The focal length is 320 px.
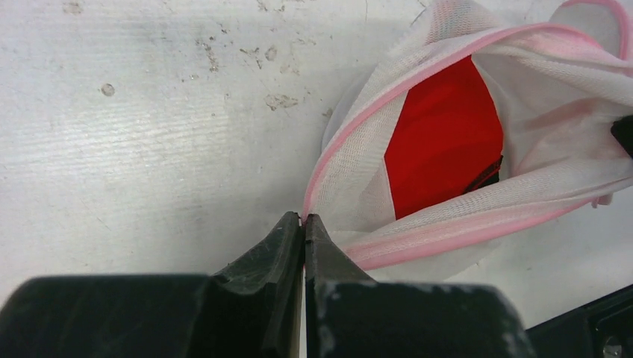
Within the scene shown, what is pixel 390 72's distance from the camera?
0.432 feet

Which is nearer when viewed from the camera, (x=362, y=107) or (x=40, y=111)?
(x=362, y=107)

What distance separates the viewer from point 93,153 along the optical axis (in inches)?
7.07

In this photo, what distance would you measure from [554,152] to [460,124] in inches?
2.13

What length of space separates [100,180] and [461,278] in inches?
10.90

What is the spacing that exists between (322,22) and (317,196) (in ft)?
0.483

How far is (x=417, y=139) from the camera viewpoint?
0.639 ft

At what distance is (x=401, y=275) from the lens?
0.235 meters

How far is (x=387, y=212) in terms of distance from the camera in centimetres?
19.6

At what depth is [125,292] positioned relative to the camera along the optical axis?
1.28 inches

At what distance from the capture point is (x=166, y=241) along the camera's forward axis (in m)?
0.193

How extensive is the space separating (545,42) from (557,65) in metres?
0.014

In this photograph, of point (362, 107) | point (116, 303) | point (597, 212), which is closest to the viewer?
point (116, 303)

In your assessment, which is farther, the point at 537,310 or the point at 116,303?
the point at 537,310

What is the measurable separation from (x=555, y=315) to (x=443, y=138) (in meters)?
0.254

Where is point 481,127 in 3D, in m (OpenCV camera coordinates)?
(0.105, -0.035, 0.203)

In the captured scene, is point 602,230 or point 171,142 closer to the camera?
point 171,142

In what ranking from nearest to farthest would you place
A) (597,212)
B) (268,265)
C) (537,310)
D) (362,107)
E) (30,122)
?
(268,265) → (362,107) → (30,122) → (537,310) → (597,212)

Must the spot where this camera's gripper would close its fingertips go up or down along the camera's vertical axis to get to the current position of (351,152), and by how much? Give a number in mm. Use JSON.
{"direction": "up", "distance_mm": 30}

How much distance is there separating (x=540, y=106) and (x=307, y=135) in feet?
0.470

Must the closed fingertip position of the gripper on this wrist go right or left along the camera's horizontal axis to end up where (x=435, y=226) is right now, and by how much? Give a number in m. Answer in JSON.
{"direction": "right", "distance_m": 0.066}

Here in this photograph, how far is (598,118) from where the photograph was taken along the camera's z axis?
17.3cm

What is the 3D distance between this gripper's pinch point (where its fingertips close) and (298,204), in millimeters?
73

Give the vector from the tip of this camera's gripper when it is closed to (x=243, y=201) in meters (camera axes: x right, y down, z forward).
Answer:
(-0.041, -0.005, 0.060)

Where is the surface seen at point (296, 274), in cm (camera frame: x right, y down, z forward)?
(-0.6, 3.1, 10.8)

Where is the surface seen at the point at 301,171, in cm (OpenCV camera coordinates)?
(-0.9, -0.8, 22.3)

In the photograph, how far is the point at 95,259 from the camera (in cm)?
18.0
